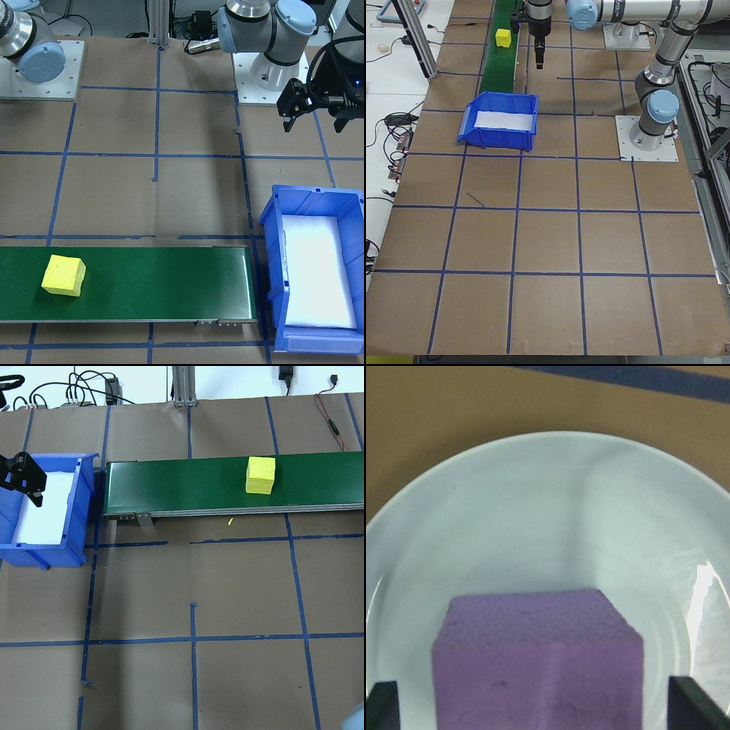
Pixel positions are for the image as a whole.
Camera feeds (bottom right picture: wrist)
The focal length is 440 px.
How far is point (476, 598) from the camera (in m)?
0.192
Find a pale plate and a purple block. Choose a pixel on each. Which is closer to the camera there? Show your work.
Pale plate: at (506, 520), depth ≈ 19.2 cm
Purple block: at (533, 672), depth ≈ 14.4 cm
Compare the depths: 14.4 < 19.2
Answer: purple block
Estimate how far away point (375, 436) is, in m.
0.191
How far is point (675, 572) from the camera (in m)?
0.195
